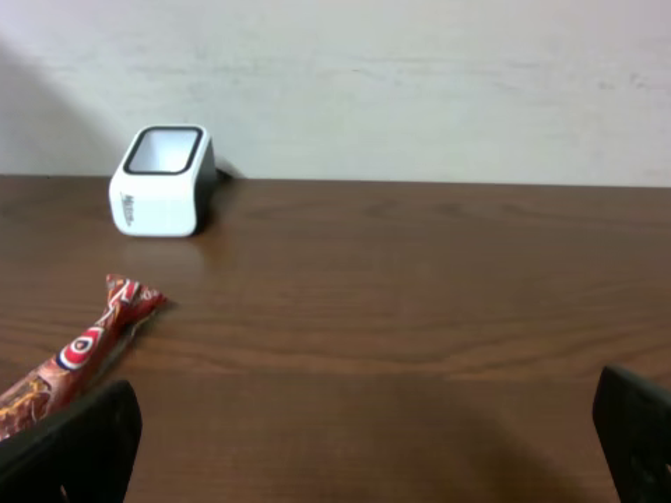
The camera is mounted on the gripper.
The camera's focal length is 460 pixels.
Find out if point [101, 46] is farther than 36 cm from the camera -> yes
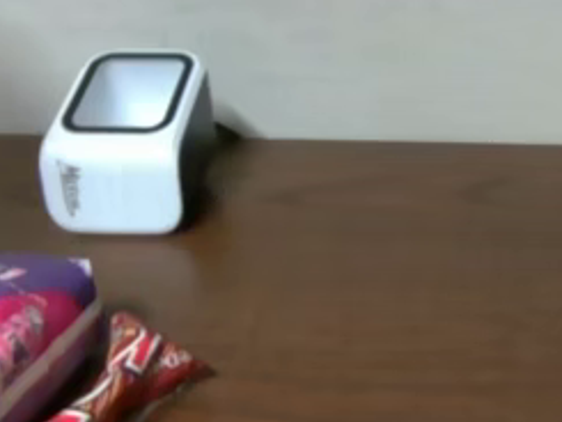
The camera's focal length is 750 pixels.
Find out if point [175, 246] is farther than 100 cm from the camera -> no
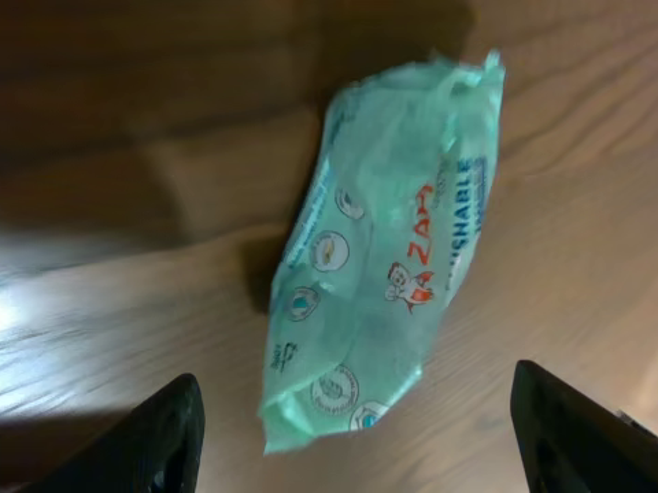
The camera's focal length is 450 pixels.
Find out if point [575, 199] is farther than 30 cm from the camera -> no
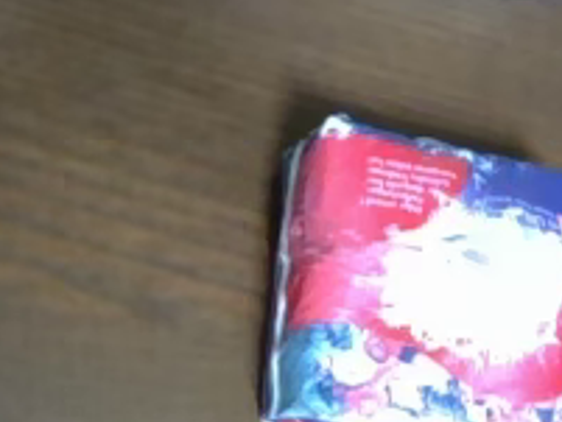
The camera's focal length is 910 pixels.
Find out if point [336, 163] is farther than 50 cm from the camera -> no
